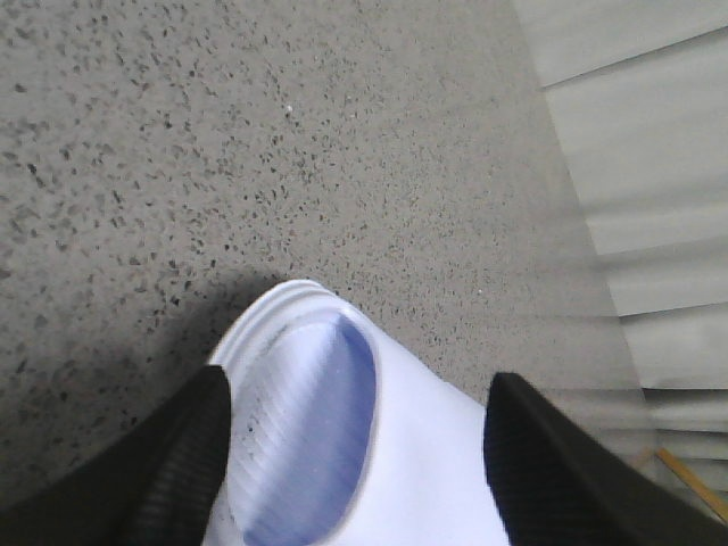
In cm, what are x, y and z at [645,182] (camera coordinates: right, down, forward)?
(31.9, -7.7, 64.2)

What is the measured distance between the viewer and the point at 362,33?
0.271 metres

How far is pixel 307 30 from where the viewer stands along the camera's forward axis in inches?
9.12

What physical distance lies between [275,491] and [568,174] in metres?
0.543

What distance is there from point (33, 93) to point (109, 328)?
59 mm

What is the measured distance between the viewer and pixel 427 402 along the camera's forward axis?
0.189 meters

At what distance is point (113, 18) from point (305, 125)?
82 millimetres

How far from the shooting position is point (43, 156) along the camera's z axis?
133 millimetres

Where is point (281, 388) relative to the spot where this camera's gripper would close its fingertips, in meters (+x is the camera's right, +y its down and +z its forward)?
(-0.024, 0.008, 0.050)

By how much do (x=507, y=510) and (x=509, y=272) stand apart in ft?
1.043

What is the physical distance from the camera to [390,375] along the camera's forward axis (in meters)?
0.177

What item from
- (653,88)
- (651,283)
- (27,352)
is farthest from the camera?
(651,283)

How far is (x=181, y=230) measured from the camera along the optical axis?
0.539 ft

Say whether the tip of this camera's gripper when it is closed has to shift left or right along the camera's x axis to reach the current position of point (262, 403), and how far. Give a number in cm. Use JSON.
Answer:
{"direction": "left", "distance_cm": 2.8}

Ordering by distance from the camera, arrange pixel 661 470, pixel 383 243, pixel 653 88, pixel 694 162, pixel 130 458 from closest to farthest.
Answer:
pixel 130 458, pixel 383 243, pixel 653 88, pixel 694 162, pixel 661 470

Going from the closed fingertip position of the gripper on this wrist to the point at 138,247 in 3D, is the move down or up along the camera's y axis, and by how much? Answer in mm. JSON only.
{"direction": "up", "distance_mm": 34}

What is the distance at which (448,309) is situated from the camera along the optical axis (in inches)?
12.34

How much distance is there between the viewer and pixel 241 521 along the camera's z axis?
0.480 feet

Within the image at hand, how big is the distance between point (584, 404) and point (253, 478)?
1.544 feet

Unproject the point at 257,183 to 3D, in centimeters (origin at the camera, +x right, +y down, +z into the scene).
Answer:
(-3.7, -2.3, 19.4)

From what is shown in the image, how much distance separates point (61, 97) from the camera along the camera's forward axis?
13.9 cm

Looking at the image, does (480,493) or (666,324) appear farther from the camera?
(666,324)

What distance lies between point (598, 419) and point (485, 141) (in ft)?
1.157

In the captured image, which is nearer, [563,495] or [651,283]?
[563,495]

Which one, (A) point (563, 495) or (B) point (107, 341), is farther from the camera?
(B) point (107, 341)

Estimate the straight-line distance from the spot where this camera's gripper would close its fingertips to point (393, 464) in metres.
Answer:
0.054

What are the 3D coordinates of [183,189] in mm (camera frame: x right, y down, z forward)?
(-54, -18, 167)
